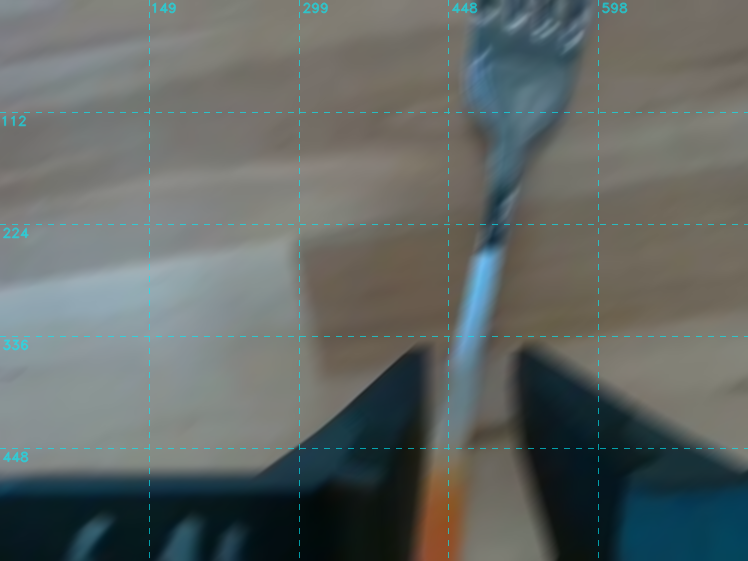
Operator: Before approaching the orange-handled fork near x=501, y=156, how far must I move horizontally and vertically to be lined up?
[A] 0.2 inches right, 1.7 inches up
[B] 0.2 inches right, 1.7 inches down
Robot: A
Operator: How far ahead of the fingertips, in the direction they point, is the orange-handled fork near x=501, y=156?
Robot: 0.6 inches
